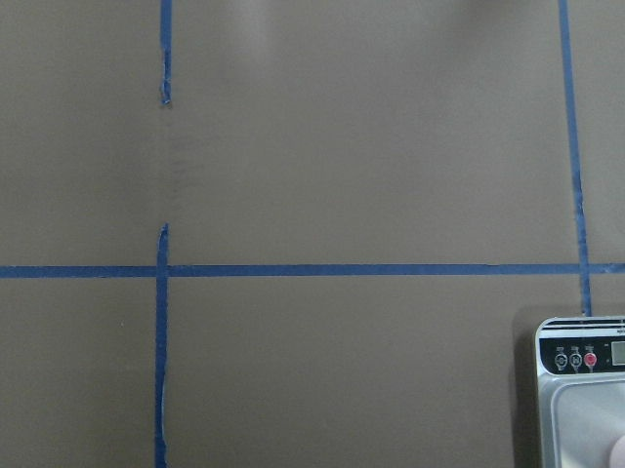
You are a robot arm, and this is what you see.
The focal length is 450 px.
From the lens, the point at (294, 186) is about 16.4 in away.
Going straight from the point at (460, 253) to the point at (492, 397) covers 5.4 in.
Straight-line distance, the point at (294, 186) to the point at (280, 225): 1.5 in.
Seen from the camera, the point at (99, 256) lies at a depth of 15.3 in.
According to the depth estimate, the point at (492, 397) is 16.6 in from the camera.
